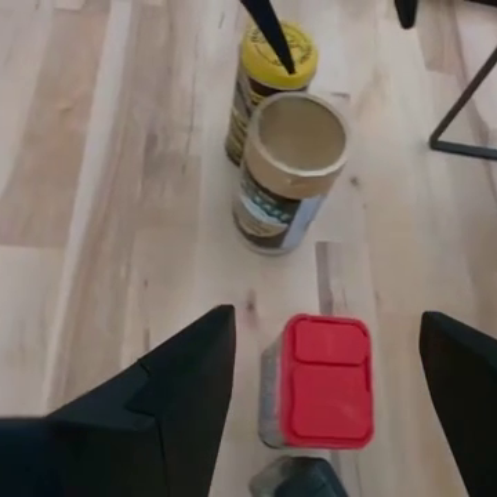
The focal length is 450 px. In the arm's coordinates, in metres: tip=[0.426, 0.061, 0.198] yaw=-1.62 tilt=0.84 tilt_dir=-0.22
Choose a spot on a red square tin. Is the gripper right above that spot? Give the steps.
Red square tin: pixel (327, 380)
Spot straight below the gripper: (247, 419)
Error right in the picture ≈ 0.032 m
Error up in the picture ≈ 0.012 m
Picture right, in the arm's axes = (cos(yaw), sin(yaw)) = (cos(-1.62), sin(-1.62)) = (-0.049, -0.999)
Picture up, in the arm's axes = (-sin(yaw), cos(yaw)) = (0.999, -0.049)
Move = error right · picture right + error up · picture up = 0.032 · (-0.049, -0.999) + 0.012 · (0.999, -0.049) = (0.010, -0.033) m
New position = tip + move = (0.426, 0.061) + (0.010, -0.033) = (0.436, 0.028) m
Distance to move = √(0.010² + (-0.033)²) = 0.034 m
Lined up (within 0.02 m)? 0.034 ≥ 0.02, so no
